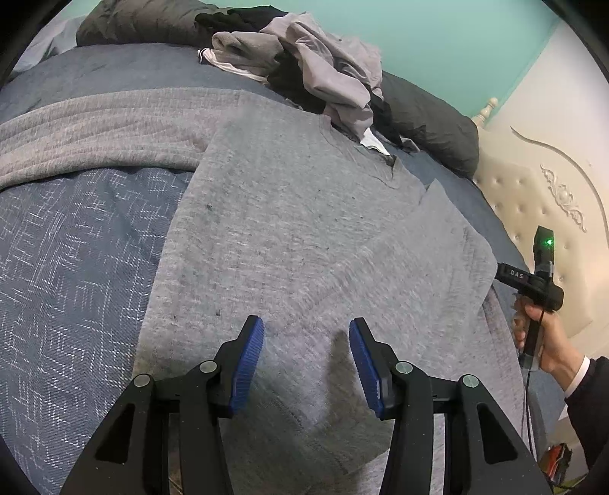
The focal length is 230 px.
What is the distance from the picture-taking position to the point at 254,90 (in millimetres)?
349

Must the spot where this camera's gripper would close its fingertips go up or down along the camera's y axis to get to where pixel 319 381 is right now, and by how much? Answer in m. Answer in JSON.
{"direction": "down", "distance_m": 0.028}

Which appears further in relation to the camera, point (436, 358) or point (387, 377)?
point (436, 358)

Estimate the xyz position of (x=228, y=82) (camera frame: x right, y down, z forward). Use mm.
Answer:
(-144, -325, 326)

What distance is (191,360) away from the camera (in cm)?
8.5

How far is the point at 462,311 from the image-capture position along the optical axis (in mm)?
202

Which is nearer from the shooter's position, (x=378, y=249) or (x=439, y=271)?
(x=378, y=249)

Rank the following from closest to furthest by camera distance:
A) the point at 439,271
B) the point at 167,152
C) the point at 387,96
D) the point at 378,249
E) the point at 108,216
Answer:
the point at 108,216, the point at 167,152, the point at 378,249, the point at 439,271, the point at 387,96

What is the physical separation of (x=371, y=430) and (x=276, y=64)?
1.905ft

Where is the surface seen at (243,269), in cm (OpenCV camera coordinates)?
(-3.4, 0.6, 12.4)

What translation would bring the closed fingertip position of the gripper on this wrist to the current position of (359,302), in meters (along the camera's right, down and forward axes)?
(0.035, -0.006, 0.020)

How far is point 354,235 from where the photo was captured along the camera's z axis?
0.638 ft

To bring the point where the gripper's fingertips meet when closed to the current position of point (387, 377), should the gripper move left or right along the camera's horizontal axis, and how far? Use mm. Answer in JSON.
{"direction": "right", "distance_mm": 28}

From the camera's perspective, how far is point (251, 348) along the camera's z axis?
91 mm

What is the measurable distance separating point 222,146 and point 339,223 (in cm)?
11.3

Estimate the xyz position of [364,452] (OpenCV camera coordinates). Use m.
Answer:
(0.031, 0.103, 0.091)

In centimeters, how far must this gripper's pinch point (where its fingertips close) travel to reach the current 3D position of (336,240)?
7.2

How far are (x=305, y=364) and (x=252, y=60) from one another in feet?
1.845

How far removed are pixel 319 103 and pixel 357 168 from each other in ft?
0.631

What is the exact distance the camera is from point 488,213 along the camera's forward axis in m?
0.776

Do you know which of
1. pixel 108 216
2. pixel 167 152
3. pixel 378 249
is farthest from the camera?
pixel 378 249

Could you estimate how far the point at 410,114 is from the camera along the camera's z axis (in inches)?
27.13

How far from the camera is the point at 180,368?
8.1 centimetres

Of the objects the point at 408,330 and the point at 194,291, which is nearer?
the point at 194,291

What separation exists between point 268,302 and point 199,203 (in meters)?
0.070

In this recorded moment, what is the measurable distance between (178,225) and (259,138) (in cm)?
13.7

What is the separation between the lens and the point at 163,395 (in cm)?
6.0
